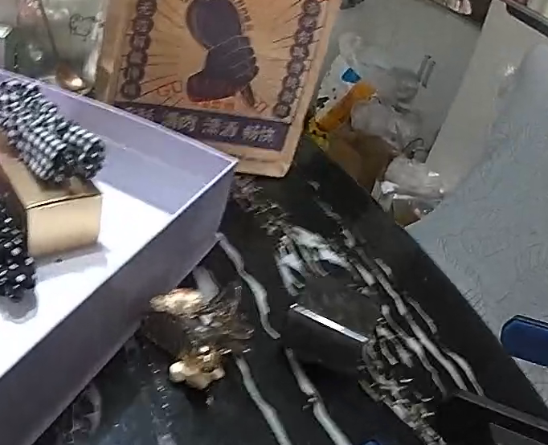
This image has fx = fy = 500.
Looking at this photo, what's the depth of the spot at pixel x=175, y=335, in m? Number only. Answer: 0.222
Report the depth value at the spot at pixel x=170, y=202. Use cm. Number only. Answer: 31.5
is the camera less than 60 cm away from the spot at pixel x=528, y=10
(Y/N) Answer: N
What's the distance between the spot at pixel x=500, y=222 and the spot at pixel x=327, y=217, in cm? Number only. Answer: 54.1
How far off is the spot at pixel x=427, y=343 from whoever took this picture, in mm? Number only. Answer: 308
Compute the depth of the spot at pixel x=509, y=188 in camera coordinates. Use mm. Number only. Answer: 797
